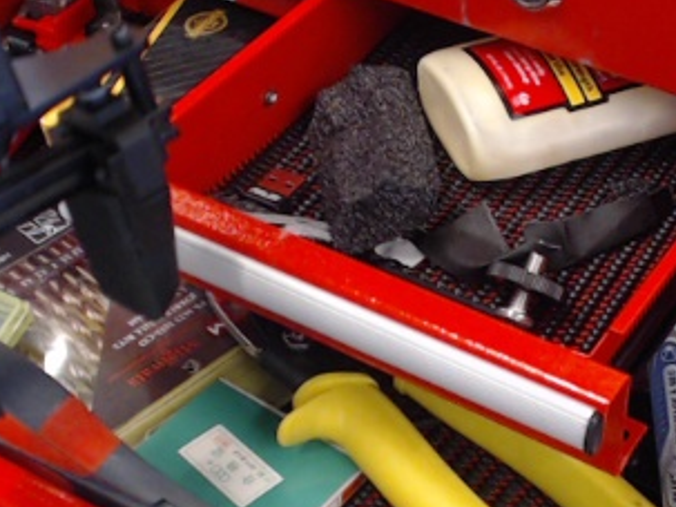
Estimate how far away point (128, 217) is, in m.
0.331
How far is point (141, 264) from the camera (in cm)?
34.2
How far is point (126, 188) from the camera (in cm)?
32.7
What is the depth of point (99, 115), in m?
0.326
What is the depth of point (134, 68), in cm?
33.2
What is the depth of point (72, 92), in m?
0.315
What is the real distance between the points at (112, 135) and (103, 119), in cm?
0.7
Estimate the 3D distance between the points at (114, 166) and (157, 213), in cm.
1.8
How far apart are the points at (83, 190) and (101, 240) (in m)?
0.024
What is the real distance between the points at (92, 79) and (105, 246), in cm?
5.0
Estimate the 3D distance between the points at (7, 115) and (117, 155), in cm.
2.8
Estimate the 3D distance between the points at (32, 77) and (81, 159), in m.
0.022
